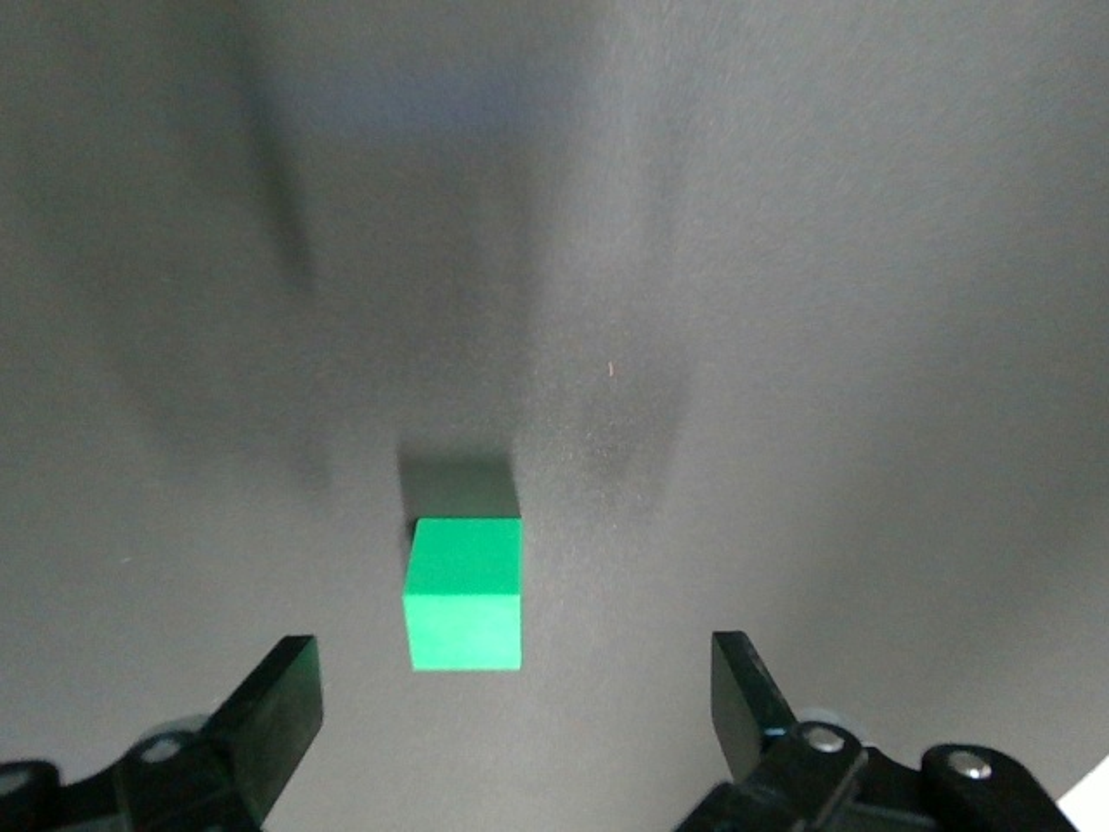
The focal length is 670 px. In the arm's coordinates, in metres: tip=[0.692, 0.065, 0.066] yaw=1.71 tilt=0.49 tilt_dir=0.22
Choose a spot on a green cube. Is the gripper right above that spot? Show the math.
Green cube: at (463, 619)
Going straight down, the gripper lands at: (518, 503)
Error right in the picture ≈ -0.017 m
Error up in the picture ≈ -0.015 m
Picture right, in the arm's axes = (cos(yaw), sin(yaw)) = (cos(1.71), sin(1.71)) = (-0.139, 0.990)
Picture up, in the arm's axes = (-sin(yaw), cos(yaw)) = (-0.990, -0.139)
Move = error right × picture right + error up × picture up = -0.017 × (-0.139, 0.990) + (-0.015) × (-0.990, -0.139) = (0.017, -0.015) m
Target = tip + move = (0.692, 0.065) + (0.017, -0.015) = (0.709, 0.050) m
Distance to move = √(0.017² + (-0.015)²) = 0.023 m
Lined up (within 0.02 m)? 0.023 ≥ 0.02, so no
